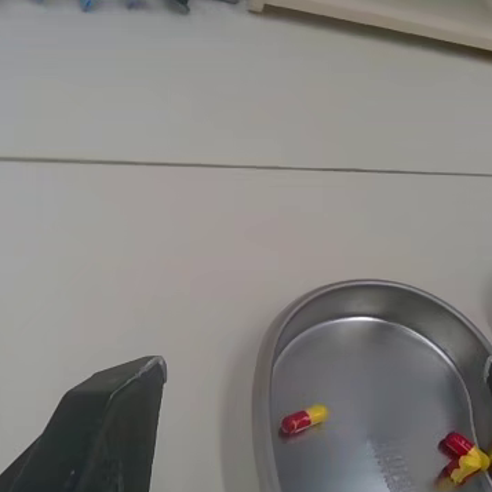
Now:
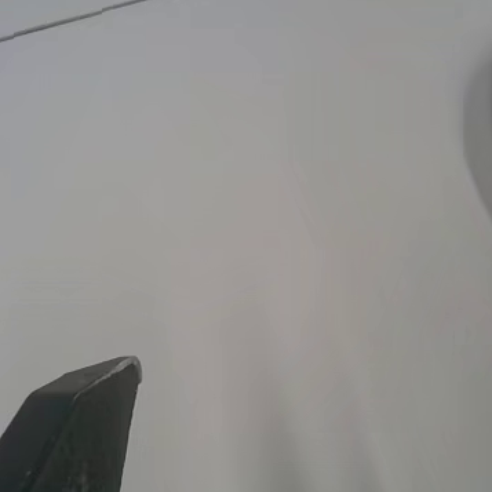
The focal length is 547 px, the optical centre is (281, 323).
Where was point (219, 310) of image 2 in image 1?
out of view
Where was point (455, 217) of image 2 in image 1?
out of view
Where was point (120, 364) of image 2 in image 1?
on the gripper
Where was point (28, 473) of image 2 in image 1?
on the gripper
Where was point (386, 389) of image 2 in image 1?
out of view
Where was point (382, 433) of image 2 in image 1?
out of view
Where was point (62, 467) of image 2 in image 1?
on the gripper
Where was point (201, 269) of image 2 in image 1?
out of view
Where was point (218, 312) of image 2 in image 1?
out of view
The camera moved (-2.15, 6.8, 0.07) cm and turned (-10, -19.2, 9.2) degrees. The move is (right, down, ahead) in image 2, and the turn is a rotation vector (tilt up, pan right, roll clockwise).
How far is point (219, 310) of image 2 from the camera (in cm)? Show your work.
Match in image 1: out of view, so can't triangulate
Estimated depth ≈ 19.7 cm
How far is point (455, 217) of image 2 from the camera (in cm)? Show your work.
Match in image 1: out of view, so can't triangulate
Estimated depth ≈ 20.2 cm
